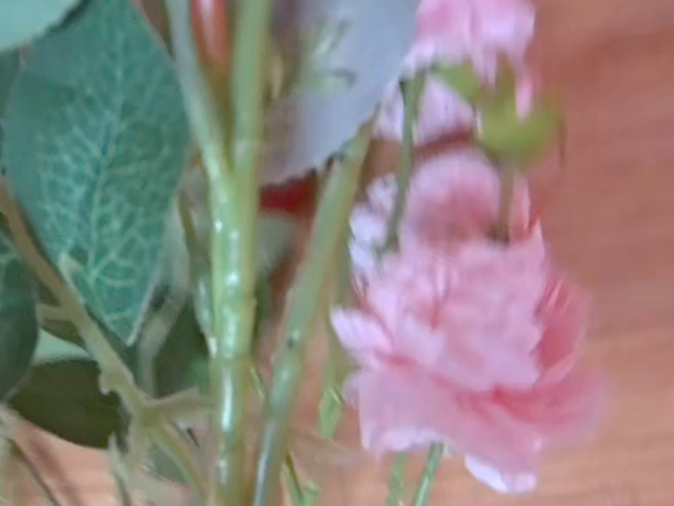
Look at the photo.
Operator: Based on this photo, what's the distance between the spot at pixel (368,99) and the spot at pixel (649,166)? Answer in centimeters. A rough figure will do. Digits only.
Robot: 23
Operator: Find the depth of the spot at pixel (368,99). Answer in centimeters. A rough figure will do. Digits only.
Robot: 8
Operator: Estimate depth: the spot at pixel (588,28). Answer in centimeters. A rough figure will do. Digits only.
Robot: 30
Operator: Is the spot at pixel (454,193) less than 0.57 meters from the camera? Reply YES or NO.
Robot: YES
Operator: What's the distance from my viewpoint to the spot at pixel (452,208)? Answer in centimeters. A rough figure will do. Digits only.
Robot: 23
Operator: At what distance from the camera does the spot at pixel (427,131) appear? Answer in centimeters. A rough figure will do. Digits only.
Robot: 25
